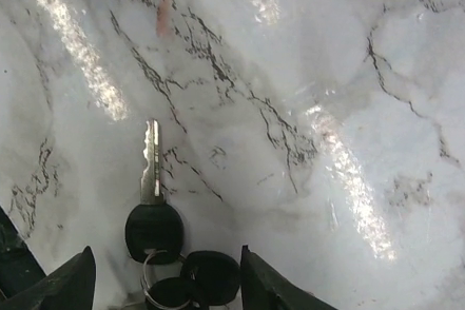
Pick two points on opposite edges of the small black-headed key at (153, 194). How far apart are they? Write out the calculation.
True size: about 5.4 cm
Edge pixels: (153, 120), (153, 264)
Apparent size = 264 - 120 = 144 px
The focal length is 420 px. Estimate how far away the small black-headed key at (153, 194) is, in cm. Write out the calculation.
Depth = focal length * true size / apparent size = 420 * 5.4 / 144 = 15.8 cm
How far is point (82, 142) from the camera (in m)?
0.155
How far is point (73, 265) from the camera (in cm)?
12.9
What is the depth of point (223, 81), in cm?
14.4
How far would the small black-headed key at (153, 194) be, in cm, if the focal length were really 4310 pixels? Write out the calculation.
Depth = focal length * true size / apparent size = 4310 * 5.4 / 144 = 161.6 cm
